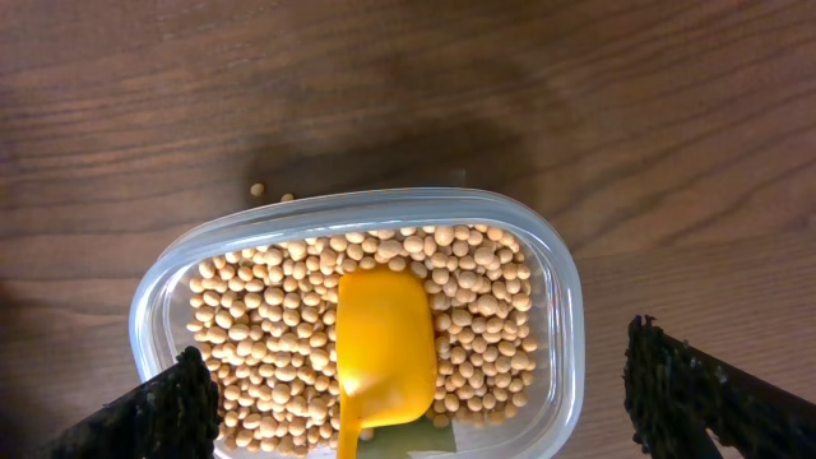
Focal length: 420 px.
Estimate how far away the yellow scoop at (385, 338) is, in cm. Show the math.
Physical size ≈ 6.0 cm
Opposite edges: (384, 269), (387, 423)
Apparent size = √((387 - 384)² + (423 - 269)²) = 154 px
Depth = focal length × physical size / apparent size = 420 × 6.0 / 154 = 16.4 cm
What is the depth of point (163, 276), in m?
0.144
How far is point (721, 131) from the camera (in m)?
0.205
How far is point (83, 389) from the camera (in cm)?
23.4
